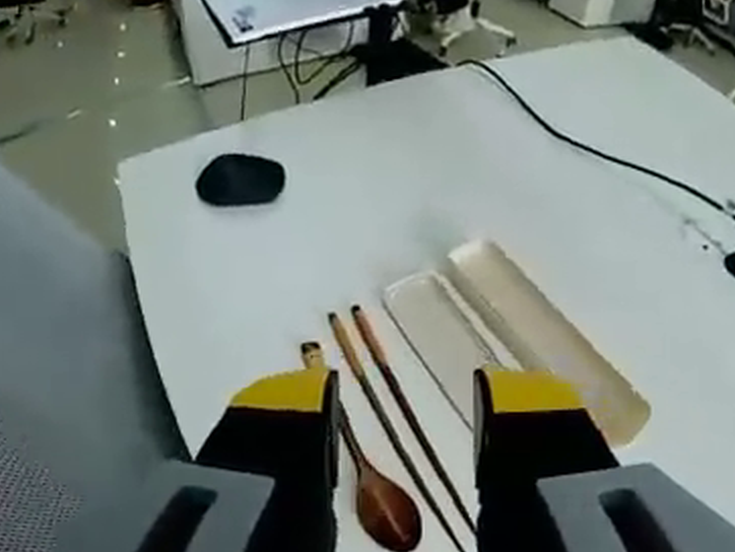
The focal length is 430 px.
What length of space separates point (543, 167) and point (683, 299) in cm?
24.5

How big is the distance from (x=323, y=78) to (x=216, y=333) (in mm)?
1986

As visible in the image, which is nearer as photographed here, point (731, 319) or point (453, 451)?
point (453, 451)

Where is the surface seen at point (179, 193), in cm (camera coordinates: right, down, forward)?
(-21.5, -8.4, 45.1)

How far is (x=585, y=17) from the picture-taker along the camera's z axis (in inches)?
104.15

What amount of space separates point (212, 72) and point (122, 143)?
0.599m

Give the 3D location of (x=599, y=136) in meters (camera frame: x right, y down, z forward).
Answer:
(0.349, -0.195, 0.552)

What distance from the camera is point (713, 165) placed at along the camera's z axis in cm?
53.0

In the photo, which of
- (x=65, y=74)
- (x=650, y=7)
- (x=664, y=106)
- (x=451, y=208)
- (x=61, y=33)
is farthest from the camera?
(x=650, y=7)

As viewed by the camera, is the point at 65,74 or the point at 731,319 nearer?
the point at 731,319

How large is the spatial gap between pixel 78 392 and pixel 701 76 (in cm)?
412.1

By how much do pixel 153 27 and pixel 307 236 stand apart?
10.141ft

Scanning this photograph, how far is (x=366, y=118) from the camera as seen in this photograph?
0.545m

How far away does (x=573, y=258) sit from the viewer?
418 millimetres

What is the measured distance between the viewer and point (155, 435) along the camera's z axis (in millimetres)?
316

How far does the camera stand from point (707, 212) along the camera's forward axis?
46.6 centimetres

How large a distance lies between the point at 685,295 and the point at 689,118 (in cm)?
46.6

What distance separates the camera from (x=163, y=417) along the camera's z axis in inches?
12.94

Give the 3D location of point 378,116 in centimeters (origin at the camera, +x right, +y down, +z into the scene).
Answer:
(1.4, -21.3, 54.9)

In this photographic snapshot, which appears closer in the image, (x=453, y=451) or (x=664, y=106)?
(x=453, y=451)

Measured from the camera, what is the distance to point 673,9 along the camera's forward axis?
281.0cm

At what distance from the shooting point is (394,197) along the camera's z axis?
0.462 meters

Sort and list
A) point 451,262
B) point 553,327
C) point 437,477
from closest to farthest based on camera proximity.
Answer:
point 437,477
point 553,327
point 451,262
